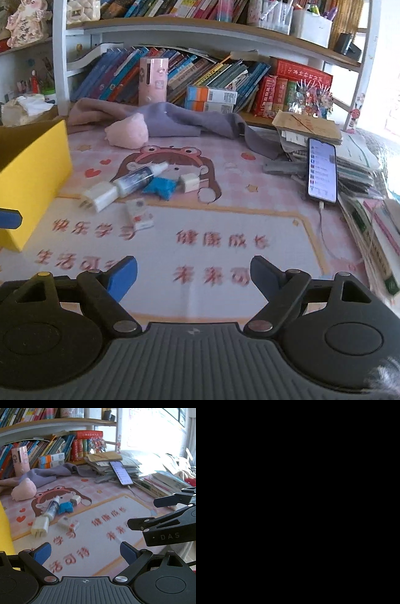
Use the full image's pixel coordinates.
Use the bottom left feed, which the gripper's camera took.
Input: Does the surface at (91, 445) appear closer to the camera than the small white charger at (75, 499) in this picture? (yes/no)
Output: No.
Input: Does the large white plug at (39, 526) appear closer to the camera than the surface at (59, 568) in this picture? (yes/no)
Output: No.
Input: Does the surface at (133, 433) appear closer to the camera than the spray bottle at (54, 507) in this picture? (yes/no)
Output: No.
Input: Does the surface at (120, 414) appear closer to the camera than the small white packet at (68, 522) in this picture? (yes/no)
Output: No.
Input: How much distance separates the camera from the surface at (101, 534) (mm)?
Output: The surface at (101, 534) sits about 312 mm away.
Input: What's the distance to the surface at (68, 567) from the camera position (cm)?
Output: The depth is 22.7 cm.
